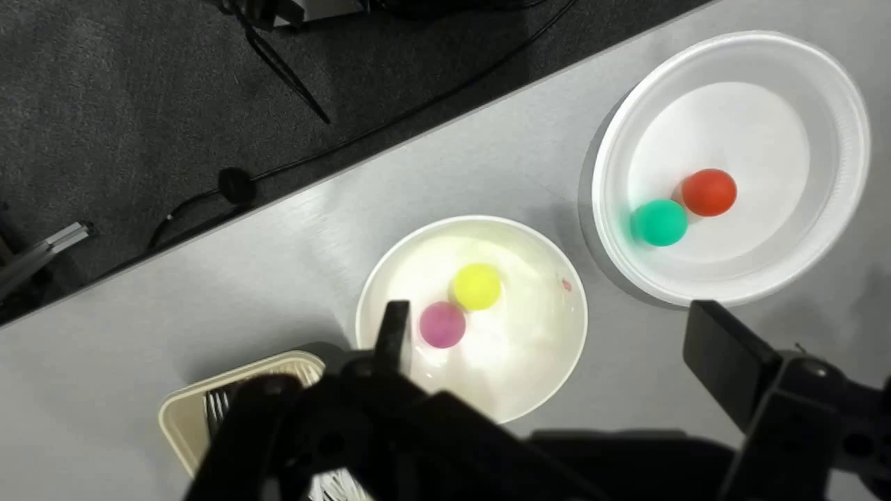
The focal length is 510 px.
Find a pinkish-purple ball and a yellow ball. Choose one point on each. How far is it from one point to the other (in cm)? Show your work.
Pinkish-purple ball: at (442, 325), depth ≈ 42.9 cm
Yellow ball: at (477, 286), depth ≈ 41.2 cm
Offset in the image plane ≈ 4.4 cm
Depth offset = 42.9 − 41.2 = 1.7 cm
Total distance = √(offset in the image plane² + depth offset²) = √(4.4² + 1.7²) = 4.7 cm
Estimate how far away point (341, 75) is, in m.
1.162
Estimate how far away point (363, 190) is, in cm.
43.4
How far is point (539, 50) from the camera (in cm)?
116.4
